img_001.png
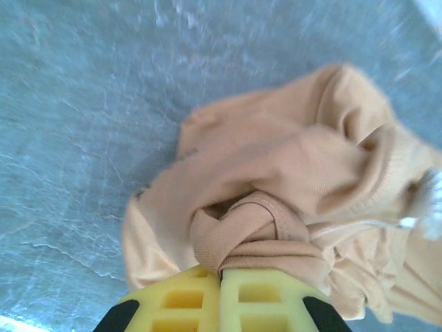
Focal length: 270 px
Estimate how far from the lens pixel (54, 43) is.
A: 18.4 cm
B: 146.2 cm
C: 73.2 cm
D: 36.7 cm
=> A: 18.4 cm
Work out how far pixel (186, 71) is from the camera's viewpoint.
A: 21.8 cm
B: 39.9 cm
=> A: 21.8 cm
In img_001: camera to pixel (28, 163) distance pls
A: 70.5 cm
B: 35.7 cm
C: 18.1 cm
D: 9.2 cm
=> C: 18.1 cm
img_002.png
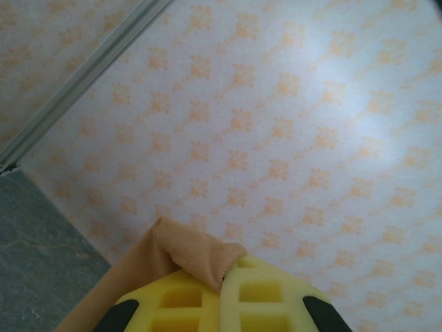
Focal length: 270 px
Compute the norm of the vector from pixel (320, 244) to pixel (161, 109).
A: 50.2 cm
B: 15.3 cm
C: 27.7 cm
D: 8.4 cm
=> A: 50.2 cm
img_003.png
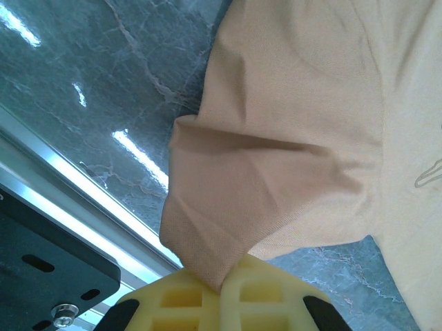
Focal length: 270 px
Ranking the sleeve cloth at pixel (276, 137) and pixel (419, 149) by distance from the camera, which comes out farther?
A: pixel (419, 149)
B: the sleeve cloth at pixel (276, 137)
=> A: pixel (419, 149)
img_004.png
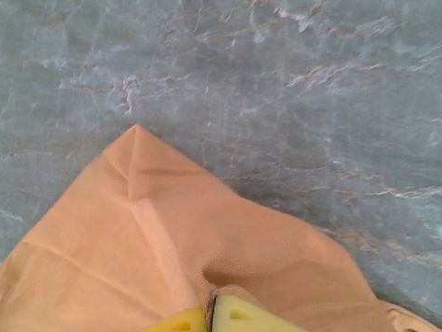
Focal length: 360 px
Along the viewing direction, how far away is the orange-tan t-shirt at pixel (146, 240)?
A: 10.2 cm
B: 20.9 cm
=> B: 20.9 cm
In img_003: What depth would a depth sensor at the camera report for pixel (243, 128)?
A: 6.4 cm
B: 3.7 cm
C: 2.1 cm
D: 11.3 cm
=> D: 11.3 cm
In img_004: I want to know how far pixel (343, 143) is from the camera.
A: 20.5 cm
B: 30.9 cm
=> A: 20.5 cm
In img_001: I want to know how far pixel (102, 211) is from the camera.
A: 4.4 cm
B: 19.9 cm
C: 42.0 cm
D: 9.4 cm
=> B: 19.9 cm
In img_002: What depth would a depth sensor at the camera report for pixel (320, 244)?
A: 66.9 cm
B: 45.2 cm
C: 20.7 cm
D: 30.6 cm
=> A: 66.9 cm
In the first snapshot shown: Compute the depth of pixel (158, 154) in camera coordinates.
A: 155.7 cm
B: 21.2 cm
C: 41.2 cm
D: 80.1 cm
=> B: 21.2 cm
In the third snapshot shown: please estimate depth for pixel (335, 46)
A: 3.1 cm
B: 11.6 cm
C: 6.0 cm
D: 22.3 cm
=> B: 11.6 cm
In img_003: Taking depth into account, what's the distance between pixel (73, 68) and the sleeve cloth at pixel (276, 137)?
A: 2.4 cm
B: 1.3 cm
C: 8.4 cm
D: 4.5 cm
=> C: 8.4 cm
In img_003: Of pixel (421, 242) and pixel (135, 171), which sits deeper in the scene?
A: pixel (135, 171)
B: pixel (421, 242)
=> B: pixel (421, 242)
